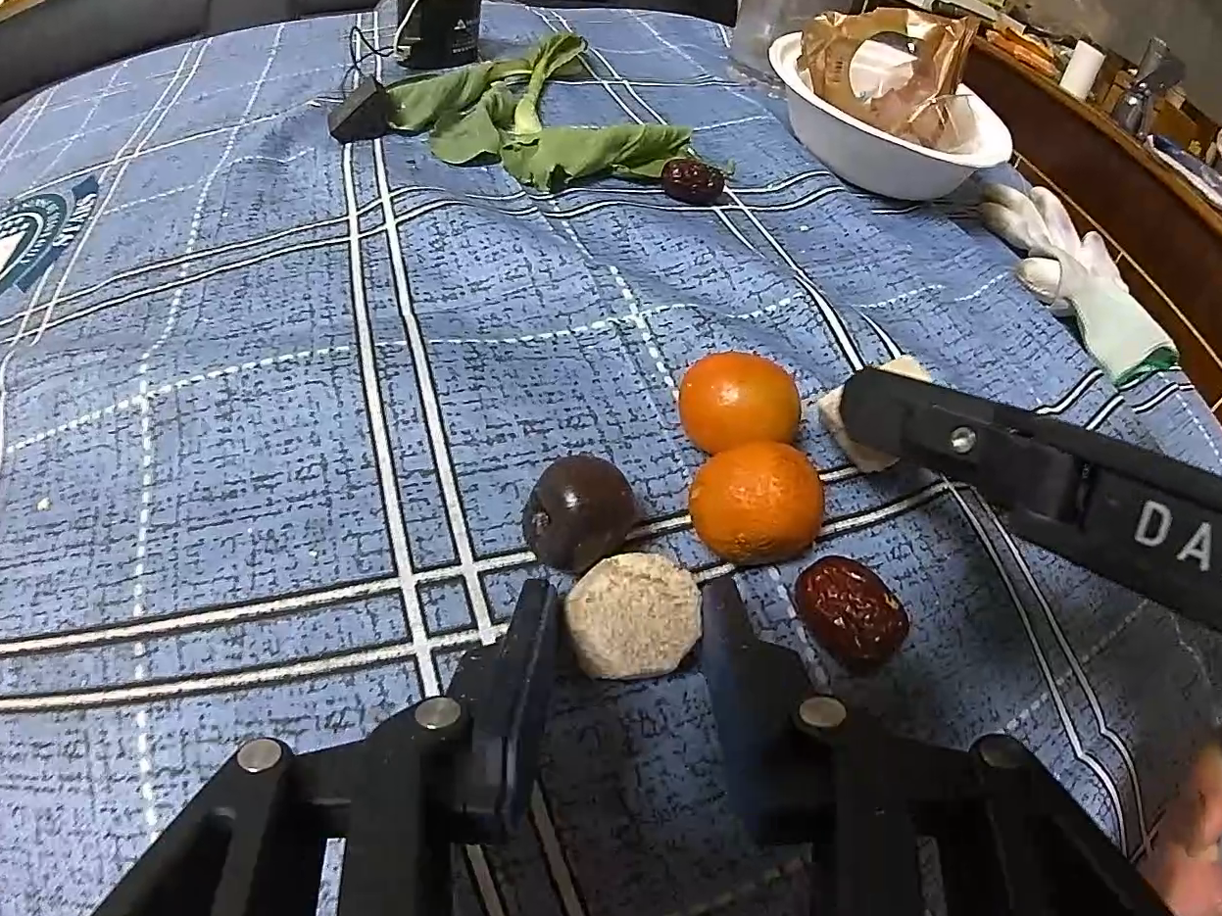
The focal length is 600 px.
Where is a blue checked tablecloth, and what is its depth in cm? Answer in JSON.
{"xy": [242, 389], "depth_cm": 14.5}
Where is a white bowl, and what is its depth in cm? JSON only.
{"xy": [879, 144], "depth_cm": 25.0}
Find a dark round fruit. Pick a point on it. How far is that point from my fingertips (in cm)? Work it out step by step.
Where the fingertips would meet: pixel (628, 596), depth: about 13.1 cm
Dark round fruit: pixel (580, 511), depth: about 12.2 cm
Forward = object depth - fingertip depth = 12.2 - 13.1 = -0.9 cm
Right of the fingertips: about -1.0 cm
Down from the fingertips: about -2.0 cm
Total distance = sqrt(forward^2 + right^2 + down^2) = sqrt((-0.9)^2 + (-1.0)^2 + (-2.0)^2) = 2.4 cm
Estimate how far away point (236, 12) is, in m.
0.729
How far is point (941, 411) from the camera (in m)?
0.112
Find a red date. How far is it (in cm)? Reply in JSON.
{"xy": [852, 611], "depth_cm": 12.6}
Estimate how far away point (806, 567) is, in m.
0.137
